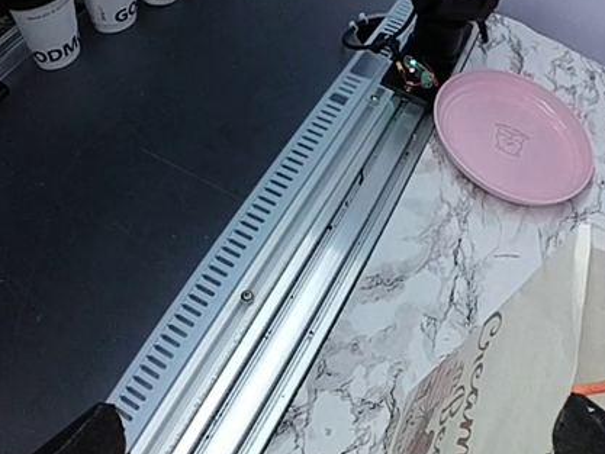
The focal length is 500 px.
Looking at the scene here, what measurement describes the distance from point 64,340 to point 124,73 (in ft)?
1.056

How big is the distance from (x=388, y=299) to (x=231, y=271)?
13.9 cm

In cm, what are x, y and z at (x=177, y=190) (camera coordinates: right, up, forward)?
(-12.2, 3.4, 47.7)

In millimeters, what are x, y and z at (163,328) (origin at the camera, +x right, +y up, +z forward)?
(-117, -86, 407)

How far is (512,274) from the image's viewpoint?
0.452m

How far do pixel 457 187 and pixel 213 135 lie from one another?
260mm

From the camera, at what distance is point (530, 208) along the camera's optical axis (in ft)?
1.619

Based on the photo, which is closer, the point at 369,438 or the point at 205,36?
the point at 369,438

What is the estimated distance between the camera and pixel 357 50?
1.972 feet

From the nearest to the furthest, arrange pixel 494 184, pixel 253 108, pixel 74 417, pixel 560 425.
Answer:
pixel 560 425
pixel 74 417
pixel 494 184
pixel 253 108

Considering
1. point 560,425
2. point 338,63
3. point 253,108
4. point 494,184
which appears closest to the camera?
point 560,425

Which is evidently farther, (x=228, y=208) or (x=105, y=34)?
(x=105, y=34)

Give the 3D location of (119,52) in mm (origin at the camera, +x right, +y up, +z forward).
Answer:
(-231, 212, 571)

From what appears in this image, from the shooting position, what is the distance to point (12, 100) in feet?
1.709

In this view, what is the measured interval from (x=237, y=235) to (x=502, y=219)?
26.5 cm

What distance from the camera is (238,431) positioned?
36.9 cm

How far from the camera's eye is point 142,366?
389mm

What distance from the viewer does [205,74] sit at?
0.560 meters

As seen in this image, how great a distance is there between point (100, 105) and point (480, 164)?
42.7 centimetres

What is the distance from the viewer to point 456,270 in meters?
0.451

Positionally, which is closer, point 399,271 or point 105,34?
point 399,271

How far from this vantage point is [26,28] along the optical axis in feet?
1.591

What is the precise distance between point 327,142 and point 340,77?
0.341 ft
